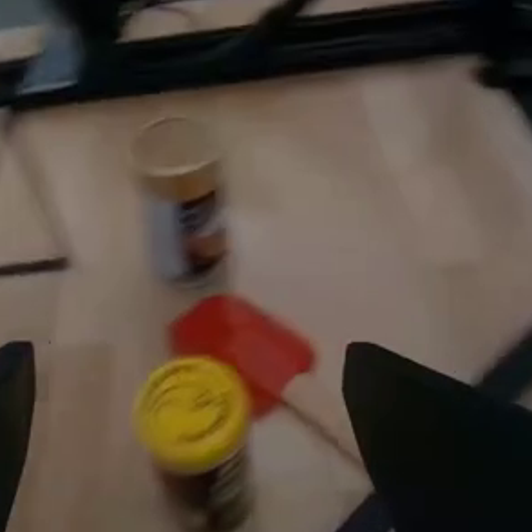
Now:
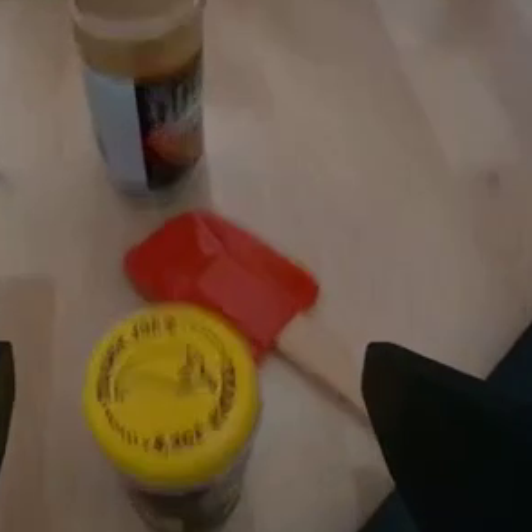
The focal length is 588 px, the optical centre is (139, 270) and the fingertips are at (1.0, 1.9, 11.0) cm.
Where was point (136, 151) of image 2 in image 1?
[176, 251]
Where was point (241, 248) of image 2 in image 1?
[256, 322]
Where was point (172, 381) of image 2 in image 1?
[191, 402]
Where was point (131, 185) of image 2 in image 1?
[173, 275]
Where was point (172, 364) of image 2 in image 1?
[191, 392]
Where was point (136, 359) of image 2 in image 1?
[167, 389]
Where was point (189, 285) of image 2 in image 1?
[215, 349]
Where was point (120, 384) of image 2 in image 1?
[155, 404]
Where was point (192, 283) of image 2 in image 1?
[218, 348]
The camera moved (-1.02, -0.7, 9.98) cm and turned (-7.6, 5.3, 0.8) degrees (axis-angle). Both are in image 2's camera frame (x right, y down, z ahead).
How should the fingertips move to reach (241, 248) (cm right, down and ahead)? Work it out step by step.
Same point in image 1: (256, 322)
Lens distortion: small
Corrected for the turn = (256, 322) rotated by (7.6, -5.3, -0.8) degrees = (200, 242)
Shift in x = 200 - 241 = -41 px
Pixels from centre = 200 - 139 = 61 px
Depth = (focal length · move right - pixels from centre · move ahead) / shift = (588 · (-1.02) - 61 · 9.98) / (-41) = (-599.76 - 608.78) / (-41) = -1208.54 / (-41) = 29.5 cm
Right of the camera = (x - centre x) · depth / focal length = (241 - 139) · 29.5 / 588 = 5.1 cm
Down from the camera = (y - centre y) · depth / focal length = (248 - 270) · 29.5 / 588 = -1.1 cm
From the fingertips = (right, down, depth) - fingertips = (5.1, -1.1, 29.5) - (1.0, 1.9, 11.0) = (4.1, -3.0, 18.5) cm
If I closed now, would that point be between the fingertips? no
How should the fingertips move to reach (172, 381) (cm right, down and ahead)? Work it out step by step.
Same point in image 1: (191, 402)
Lens distortion: small
Corrected for the turn = (191, 402) rotated by (7.6, -5.3, -0.8) degrees = (137, 321)
Shift in y = 321 - 381 = -60 px
Pixels from centre = 321 - 270 = 51 px
Depth = (focal length · move down - pixels from centre · move ahead) / shift = (588 · (-0.7) - 51 · 9.98) / (-60) = (-411.6 - 508.98) / (-60) = -920.58 / (-60) = 15.3 cm
Right of the camera = (x - centre x) · depth / focal length = (172 - 139) · 15.3 / 588 = 0.9 cm
Down from the camera = (y - centre y) · depth / focal length = (381 - 270) · 15.3 / 588 = 2.9 cm
From the fingertips = (right, down, depth) - fingertips = (0.9, 2.9, 15.3) - (1.0, 1.9, 11.0) = (-0.1, 1.0, 4.3) cm
If I closed now, would that point be between the fingertips? no
